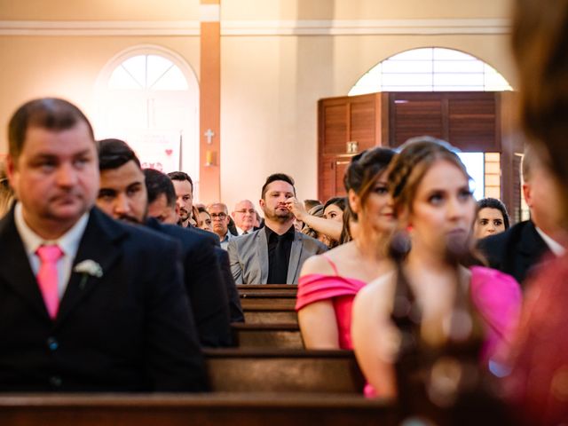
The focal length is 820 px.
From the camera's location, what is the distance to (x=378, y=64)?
45.2 ft

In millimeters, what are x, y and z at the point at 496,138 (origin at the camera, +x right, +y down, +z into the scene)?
(3296, -1163, 12750)

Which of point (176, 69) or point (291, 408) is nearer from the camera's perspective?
point (291, 408)

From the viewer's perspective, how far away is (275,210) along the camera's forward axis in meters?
6.84

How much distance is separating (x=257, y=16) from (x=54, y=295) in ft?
39.3

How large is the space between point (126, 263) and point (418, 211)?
921mm

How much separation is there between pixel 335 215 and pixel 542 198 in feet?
13.1

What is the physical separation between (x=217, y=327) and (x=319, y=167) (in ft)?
34.0

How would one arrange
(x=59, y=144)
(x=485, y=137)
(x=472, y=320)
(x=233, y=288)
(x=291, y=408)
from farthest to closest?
(x=485, y=137) → (x=233, y=288) → (x=59, y=144) → (x=291, y=408) → (x=472, y=320)

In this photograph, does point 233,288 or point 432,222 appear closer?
point 432,222

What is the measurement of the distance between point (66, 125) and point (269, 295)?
2859 millimetres

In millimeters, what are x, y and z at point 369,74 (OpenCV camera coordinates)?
(1445, -2344, 13875)

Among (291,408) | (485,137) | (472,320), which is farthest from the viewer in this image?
(485,137)

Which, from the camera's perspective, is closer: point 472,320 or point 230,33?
point 472,320

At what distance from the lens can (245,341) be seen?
3936mm

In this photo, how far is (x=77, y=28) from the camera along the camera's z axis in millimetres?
13953

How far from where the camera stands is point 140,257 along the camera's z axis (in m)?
2.53

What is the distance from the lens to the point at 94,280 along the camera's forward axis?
95.3 inches

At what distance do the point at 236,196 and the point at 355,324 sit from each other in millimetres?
11640

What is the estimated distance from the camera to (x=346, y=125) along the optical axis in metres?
13.2

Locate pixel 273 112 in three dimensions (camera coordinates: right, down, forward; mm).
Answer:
(-174, -1713, 13984)

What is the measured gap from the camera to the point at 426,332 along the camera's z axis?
1020 mm

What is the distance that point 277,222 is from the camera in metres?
6.86
